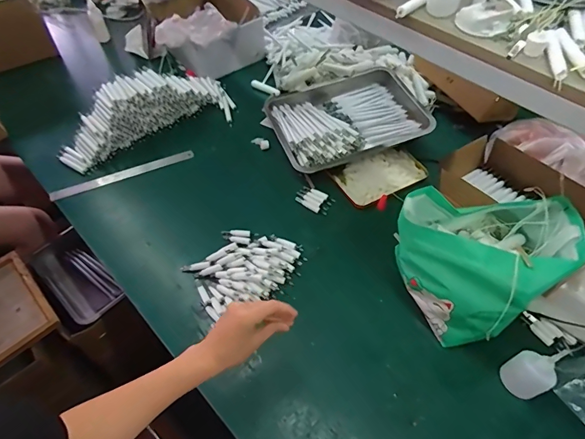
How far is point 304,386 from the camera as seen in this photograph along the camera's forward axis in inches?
25.51

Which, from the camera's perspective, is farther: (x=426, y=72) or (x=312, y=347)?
(x=426, y=72)

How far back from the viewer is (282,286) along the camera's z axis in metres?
0.748

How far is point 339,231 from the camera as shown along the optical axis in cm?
82.0

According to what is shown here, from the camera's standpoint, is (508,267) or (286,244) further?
(286,244)

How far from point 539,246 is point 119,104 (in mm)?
892

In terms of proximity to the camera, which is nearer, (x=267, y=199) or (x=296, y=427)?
(x=296, y=427)

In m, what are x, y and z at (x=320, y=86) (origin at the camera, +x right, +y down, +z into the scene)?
(0.074, -0.351, 1.040)

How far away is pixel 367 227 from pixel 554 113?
1.354 ft

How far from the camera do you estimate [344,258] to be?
78.4 cm

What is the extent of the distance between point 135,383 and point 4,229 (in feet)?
3.772

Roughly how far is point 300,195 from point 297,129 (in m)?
0.183

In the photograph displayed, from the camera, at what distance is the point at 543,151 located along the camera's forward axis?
78.8 cm

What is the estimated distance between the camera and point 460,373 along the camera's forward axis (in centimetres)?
65.2

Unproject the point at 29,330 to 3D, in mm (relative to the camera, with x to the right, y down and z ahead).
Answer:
(-698, 294, 1042)

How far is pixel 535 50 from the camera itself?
0.442 meters

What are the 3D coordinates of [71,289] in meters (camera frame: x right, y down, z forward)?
(-0.698, 0.220, 1.241)

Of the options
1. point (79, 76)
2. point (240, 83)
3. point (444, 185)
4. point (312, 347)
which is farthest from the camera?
point (79, 76)

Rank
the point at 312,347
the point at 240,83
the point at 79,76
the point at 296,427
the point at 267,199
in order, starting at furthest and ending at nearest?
the point at 79,76 → the point at 240,83 → the point at 267,199 → the point at 312,347 → the point at 296,427

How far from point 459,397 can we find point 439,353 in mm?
70

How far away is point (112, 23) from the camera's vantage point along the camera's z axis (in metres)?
1.372

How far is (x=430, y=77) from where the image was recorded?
105.0cm

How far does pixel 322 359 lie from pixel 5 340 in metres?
0.903
